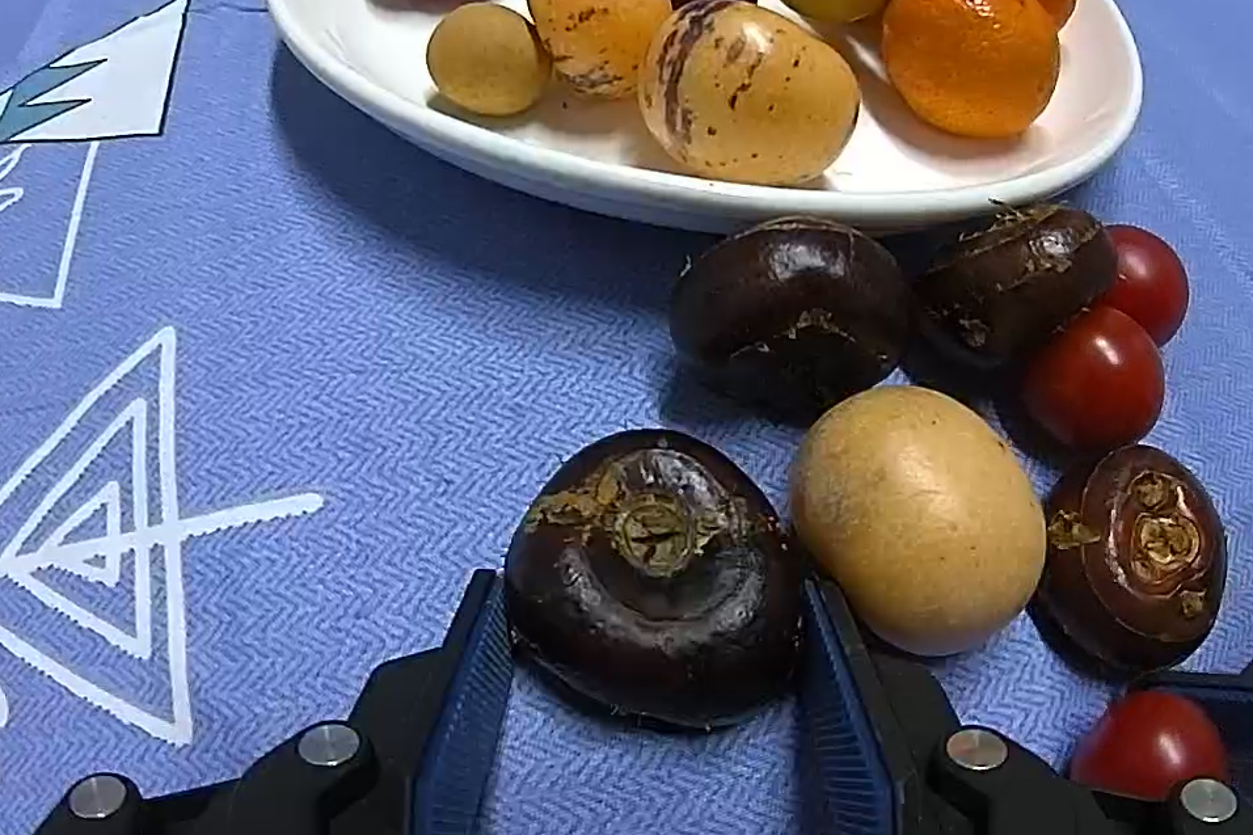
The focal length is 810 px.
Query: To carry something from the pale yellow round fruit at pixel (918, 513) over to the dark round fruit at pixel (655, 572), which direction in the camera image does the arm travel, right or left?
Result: Left.
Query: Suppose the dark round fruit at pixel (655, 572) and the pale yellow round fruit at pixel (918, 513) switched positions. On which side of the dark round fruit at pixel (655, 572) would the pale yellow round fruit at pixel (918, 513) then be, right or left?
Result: Left.
